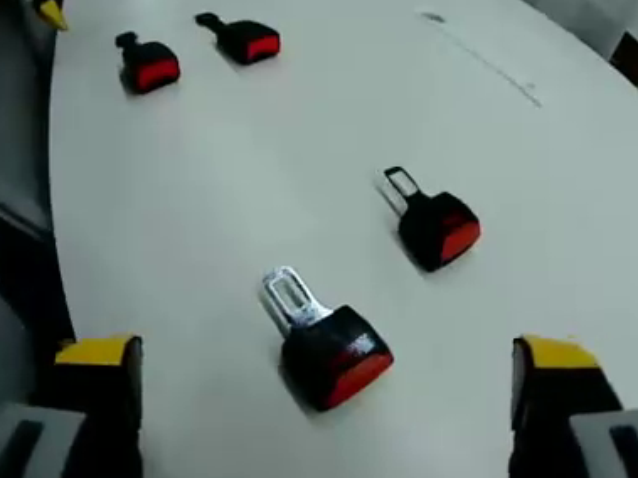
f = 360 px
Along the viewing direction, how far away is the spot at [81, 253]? 20.9 centimeters.
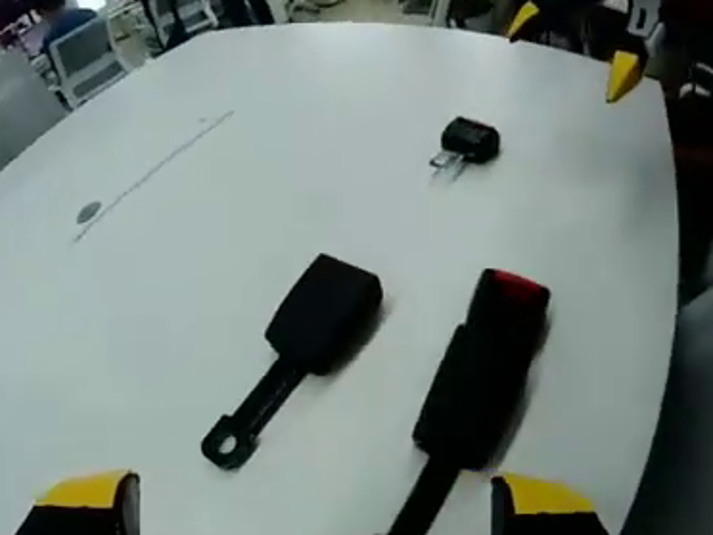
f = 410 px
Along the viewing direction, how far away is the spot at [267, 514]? 19.5 centimeters.
